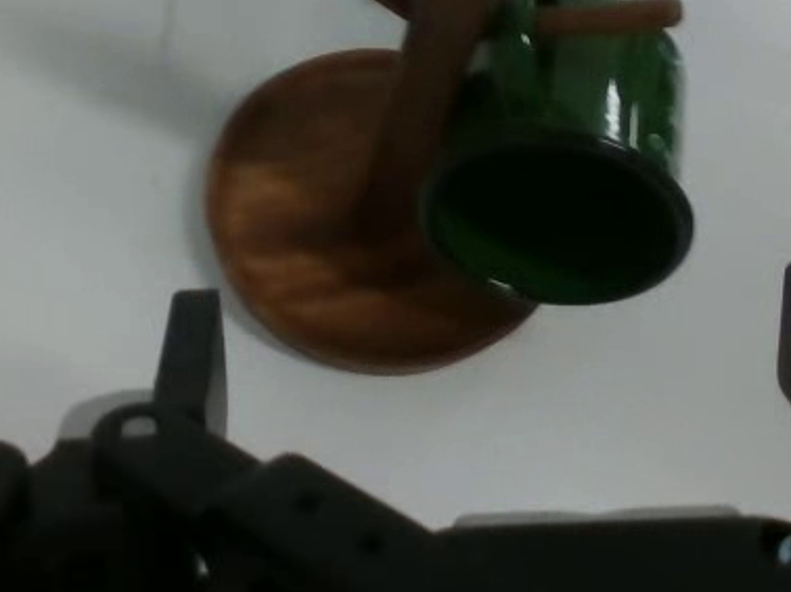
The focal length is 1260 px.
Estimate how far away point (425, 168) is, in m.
0.465
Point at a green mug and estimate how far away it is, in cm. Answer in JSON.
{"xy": [555, 203], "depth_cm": 46.2}
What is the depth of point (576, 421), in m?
0.483
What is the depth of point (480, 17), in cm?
39.2
